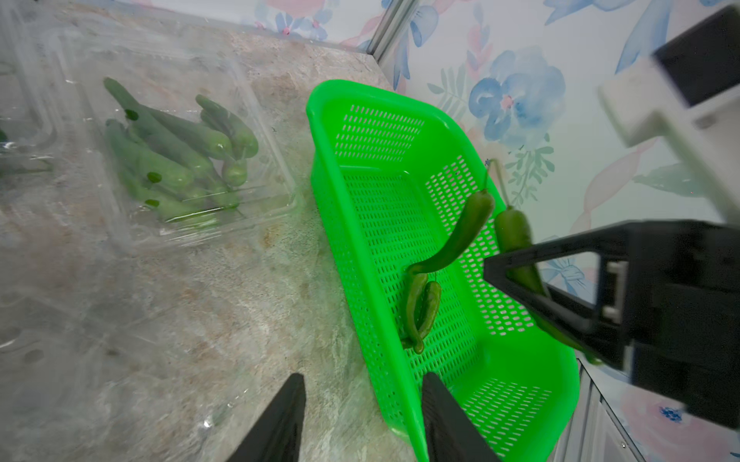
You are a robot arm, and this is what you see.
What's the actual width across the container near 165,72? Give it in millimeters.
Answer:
176 millimeters, roughly.
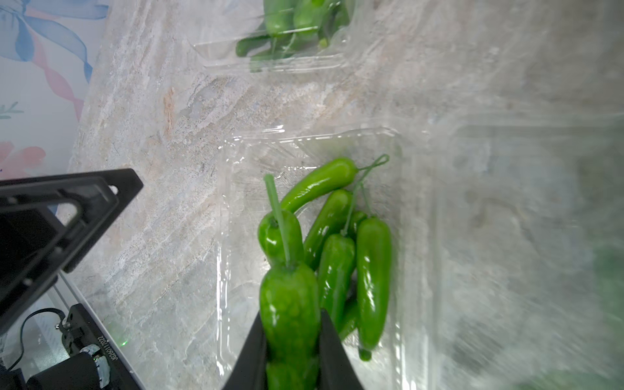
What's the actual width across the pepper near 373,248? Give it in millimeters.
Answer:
20 millimeters, roughly.
